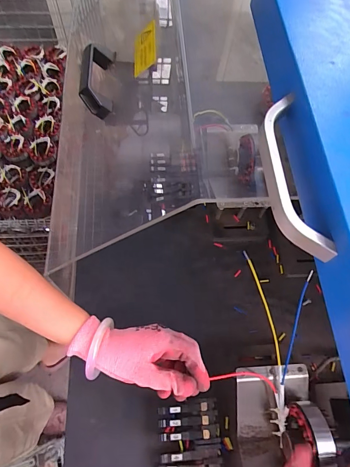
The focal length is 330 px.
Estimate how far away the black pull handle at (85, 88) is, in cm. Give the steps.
Edge pixels: (99, 45), (94, 115)
True span ≈ 9.0 cm
Span in pixels = √((99 - 94)² + (115 - 45)²) = 70 px
Depth = focal length × true span / span in pixels = 330 × 9.0 / 70 = 42.4 cm
